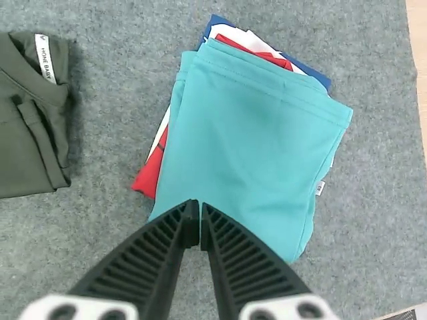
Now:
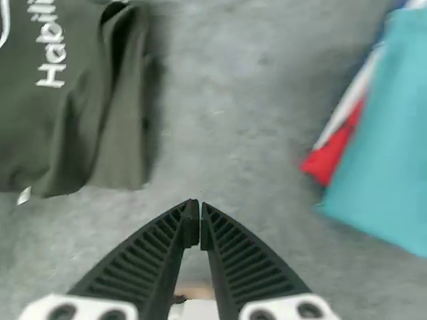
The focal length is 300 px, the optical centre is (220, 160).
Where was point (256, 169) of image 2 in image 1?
[91, 193]
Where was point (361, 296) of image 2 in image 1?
[197, 293]
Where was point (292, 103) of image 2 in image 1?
[119, 132]
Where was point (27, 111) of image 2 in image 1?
out of view
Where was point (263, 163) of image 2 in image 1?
[98, 187]
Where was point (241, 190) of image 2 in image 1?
[78, 215]
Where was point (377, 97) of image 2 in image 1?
[173, 123]
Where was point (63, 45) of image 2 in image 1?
out of view
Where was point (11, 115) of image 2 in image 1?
out of view
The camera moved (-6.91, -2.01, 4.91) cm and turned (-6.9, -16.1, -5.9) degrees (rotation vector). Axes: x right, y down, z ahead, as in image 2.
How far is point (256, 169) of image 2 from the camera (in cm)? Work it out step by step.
Same point in image 1: (91, 193)
Lens distortion: small
With the camera's turn undone = (91, 193) rotated by (6.9, 16.1, 5.9) degrees = (182, 147)
Parallax in x = 182 - 256 = -74 px
Pixels from centre = 182 - 220 = -38 px
Depth = (focal length * move right - pixels from centre * move ahead) / parallax = (300 * (-6.91) - (-38) * 4.91) / (-74) = (-2073 - (-186.58)) / (-74) = -1886.42 / (-74) = 25.5 cm
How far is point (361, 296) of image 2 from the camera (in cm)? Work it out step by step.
Same point in image 1: (197, 293)
Lens distortion: small
With the camera's turn undone = (197, 293) rotated by (6.9, 16.1, 5.9) degrees = (270, 254)
Parallax in x = 270 - 361 = -91 px
Pixels from centre = 270 - 220 = 50 px
Depth = (focal length * move right - pixels from centre * move ahead) / parallax = (300 * (-6.91) - 50 * 4.91) / (-91) = (-2073 - 245.5) / (-91) = -2318.5 / (-91) = 25.5 cm
